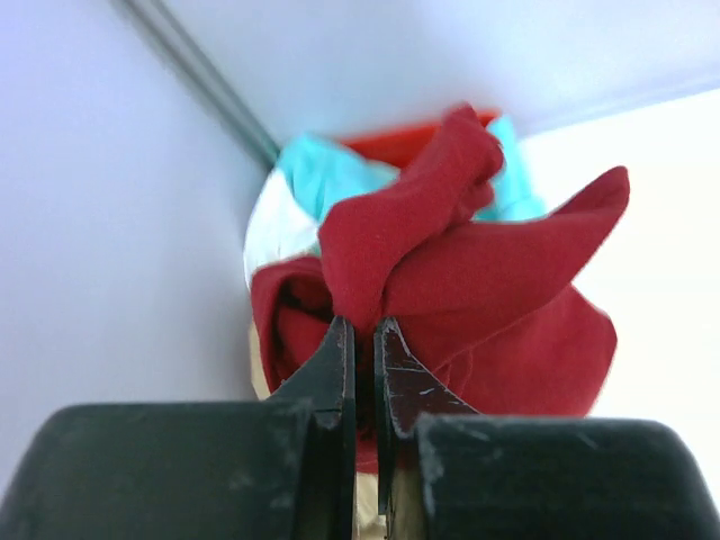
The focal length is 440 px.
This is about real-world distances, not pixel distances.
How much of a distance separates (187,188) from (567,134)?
48.8 cm

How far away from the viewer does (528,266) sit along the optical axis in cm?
14.6

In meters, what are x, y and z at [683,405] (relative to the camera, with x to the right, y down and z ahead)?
(0.323, 0.137, 0.442)

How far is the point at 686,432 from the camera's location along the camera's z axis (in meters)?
0.43

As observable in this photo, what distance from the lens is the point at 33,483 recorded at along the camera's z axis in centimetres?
3.1

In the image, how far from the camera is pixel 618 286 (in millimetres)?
502

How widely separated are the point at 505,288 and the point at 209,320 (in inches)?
13.57

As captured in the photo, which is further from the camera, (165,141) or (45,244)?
(165,141)

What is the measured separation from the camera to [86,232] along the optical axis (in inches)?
11.92

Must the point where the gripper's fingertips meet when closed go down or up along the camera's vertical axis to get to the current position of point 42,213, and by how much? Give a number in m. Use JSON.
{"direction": "up", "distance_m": 0.055}

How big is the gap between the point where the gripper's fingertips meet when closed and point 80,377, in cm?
22.9

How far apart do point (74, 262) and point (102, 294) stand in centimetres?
2.9

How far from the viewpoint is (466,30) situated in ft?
1.54

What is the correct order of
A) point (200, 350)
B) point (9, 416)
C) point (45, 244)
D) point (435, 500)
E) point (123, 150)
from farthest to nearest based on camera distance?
point (200, 350), point (123, 150), point (45, 244), point (9, 416), point (435, 500)

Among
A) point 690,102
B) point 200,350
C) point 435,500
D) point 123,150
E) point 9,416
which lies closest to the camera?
point 435,500

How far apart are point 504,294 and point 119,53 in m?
0.39

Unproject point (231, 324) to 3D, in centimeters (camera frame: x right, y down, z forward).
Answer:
(-14.1, 5.7, 46.1)

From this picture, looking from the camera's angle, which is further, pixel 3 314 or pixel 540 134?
pixel 540 134

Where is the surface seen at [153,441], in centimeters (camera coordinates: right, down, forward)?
(-1.6, 1.3, 3.3)

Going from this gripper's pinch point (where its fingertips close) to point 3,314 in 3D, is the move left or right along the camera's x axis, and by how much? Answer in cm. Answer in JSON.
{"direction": "left", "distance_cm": 20.0}

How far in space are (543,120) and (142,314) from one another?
1.803 ft

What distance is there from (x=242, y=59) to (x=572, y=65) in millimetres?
386

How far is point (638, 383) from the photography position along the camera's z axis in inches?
18.16

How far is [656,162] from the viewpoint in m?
0.54

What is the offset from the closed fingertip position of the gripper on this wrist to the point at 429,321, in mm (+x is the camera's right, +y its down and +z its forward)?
(21, -2, 1)

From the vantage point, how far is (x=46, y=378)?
256mm
